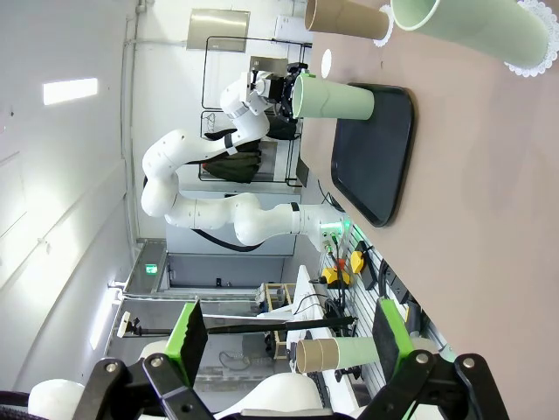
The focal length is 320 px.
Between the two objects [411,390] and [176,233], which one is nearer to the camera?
[411,390]

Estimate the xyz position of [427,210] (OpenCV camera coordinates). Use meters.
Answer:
(0.224, -0.011, 0.443)

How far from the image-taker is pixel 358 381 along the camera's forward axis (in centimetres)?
88.9

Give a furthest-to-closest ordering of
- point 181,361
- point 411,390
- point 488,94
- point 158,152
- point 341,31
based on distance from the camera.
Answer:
point 158,152, point 341,31, point 488,94, point 181,361, point 411,390

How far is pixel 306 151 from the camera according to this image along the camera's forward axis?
3.708 ft

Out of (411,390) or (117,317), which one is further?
(117,317)

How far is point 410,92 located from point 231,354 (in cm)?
461.3

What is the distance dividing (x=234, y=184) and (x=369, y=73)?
152.62 inches

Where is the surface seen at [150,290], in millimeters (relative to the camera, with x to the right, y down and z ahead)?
(-1972, 1099, 4415)

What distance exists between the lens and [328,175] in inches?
35.06

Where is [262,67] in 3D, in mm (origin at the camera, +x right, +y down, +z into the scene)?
(-242, -2011, 3899)

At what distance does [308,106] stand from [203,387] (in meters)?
4.17

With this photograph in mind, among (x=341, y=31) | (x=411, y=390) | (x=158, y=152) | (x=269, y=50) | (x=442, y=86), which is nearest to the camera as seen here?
(x=411, y=390)

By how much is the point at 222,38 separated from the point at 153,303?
11.799ft

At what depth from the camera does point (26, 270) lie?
67.20 inches

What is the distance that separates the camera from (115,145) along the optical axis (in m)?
3.47

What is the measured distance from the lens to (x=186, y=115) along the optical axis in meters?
3.98

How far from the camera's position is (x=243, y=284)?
17.452 feet

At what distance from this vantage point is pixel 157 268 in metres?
4.77

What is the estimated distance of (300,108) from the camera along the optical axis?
0.58 meters

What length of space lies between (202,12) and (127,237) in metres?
3.32

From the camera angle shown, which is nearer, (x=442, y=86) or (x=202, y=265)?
(x=442, y=86)

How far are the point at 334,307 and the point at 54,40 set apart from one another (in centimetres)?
269.4
